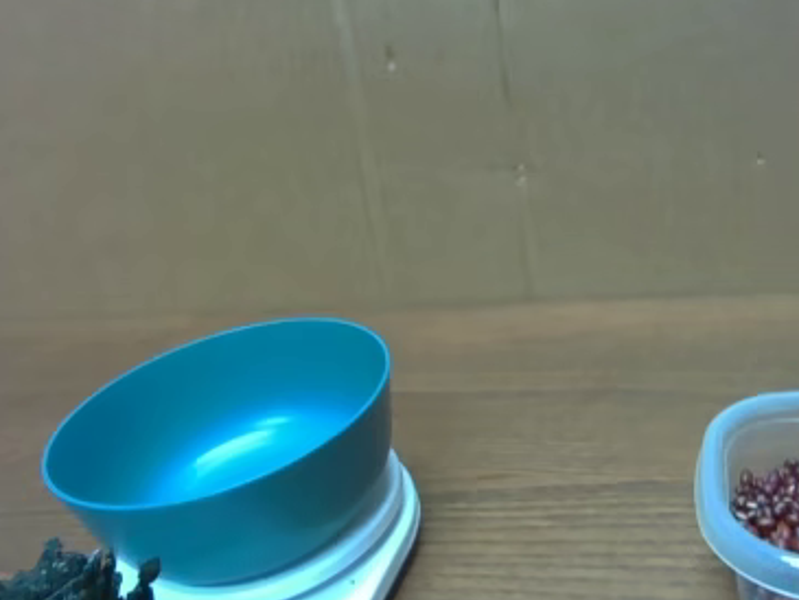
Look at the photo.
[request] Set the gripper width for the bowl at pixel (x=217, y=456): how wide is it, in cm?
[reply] 13.9 cm.
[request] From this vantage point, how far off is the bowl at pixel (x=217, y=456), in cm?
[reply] 41.1 cm.
